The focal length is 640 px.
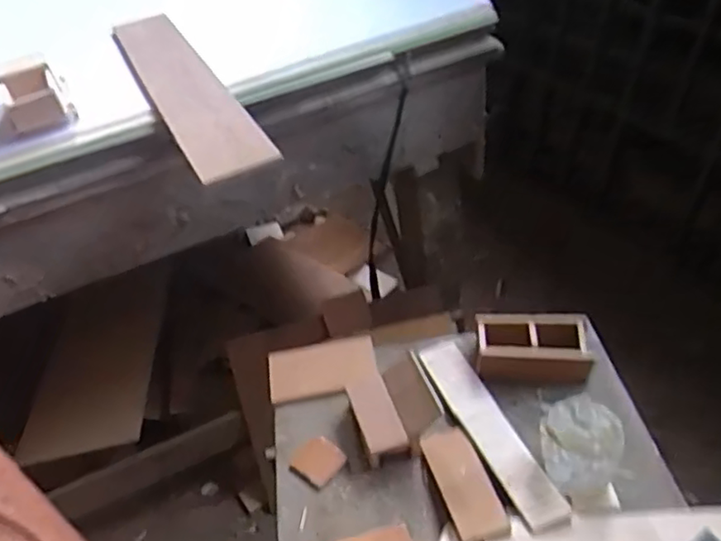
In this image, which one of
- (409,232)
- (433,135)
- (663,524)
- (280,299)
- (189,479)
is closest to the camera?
(663,524)

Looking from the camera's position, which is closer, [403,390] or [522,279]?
[403,390]

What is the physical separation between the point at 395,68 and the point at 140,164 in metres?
0.362

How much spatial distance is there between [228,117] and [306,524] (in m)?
0.441

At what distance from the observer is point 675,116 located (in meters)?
1.473

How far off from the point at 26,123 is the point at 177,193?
0.185 meters

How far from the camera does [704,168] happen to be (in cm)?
149.3

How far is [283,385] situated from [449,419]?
172 mm

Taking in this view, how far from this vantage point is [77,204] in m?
0.776

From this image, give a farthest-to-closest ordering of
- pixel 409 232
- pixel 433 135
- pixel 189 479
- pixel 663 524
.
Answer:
pixel 409 232 → pixel 189 479 → pixel 433 135 → pixel 663 524

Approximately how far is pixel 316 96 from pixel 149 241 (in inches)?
11.39

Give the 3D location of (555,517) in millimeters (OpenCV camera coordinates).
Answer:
(159, 201, 520)

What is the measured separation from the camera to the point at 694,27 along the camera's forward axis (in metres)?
1.349

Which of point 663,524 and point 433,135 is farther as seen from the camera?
point 433,135

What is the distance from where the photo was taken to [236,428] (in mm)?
1195

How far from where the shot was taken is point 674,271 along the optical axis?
4.778 feet

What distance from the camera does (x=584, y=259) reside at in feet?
5.095

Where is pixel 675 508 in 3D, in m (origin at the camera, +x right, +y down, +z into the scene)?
(0.266, 0.201, 0.540)

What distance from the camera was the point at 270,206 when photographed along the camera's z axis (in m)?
0.868

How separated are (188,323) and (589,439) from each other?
1.063m

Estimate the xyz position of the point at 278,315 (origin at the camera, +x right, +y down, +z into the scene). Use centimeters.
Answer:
(-19.1, 10.4, 147.9)

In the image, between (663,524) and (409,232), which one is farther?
(409,232)

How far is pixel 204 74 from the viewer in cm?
79.7
